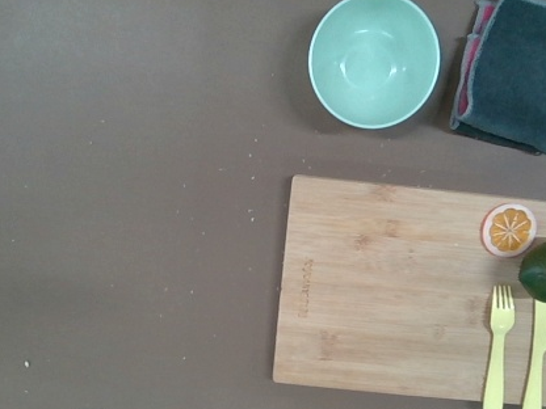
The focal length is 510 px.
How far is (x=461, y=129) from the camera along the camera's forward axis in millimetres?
516

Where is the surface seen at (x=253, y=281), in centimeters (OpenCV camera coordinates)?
(-2.1, 8.6, 56.6)

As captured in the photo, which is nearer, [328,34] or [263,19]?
[328,34]

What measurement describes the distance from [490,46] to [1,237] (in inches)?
21.79

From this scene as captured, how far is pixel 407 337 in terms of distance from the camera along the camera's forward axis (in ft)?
1.813

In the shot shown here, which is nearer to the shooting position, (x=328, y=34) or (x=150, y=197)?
(x=328, y=34)

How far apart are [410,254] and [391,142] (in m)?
0.121

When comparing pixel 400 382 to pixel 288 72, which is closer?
pixel 288 72

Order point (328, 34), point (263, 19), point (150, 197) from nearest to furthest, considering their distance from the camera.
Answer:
1. point (328, 34)
2. point (263, 19)
3. point (150, 197)

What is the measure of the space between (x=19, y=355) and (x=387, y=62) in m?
0.531

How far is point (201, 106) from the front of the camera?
53.9cm

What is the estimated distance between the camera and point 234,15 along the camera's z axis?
523 millimetres

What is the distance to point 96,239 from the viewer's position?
1.866 ft

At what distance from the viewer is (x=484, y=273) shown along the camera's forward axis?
535mm

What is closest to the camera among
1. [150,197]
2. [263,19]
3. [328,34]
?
[328,34]

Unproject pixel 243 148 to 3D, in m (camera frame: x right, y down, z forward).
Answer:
(-0.031, -0.058, 0.543)

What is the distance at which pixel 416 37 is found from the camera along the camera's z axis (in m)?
0.477

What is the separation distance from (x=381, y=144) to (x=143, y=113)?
9.86 inches

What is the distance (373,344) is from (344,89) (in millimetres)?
277

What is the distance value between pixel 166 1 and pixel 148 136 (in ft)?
0.442

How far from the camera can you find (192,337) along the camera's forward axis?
0.582 m

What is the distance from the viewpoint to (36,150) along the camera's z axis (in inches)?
21.90

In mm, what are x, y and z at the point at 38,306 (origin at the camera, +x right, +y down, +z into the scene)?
(-269, 117, 586)
